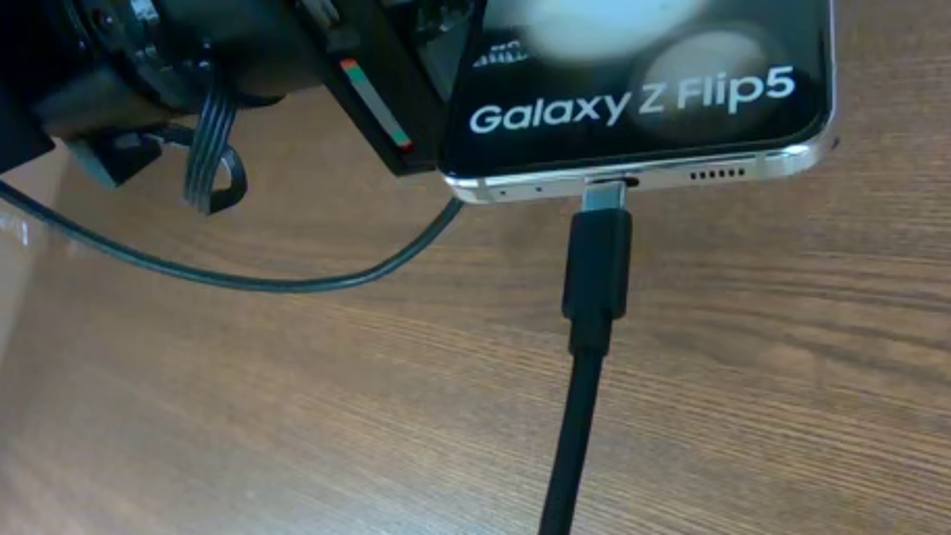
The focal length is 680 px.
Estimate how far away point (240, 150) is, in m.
0.495
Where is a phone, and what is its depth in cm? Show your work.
Pixel: (654, 88)
Endpoints: (452, 97), (835, 97)
Size in pixels = 835 − 452 = 383 px
True size ≈ 7.1 cm
Distance from the camera = focal length × true size ÷ size in pixels = 680 × 7.1 ÷ 383 = 12.6 cm
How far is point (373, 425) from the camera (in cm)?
34.8
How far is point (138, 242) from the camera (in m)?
0.561
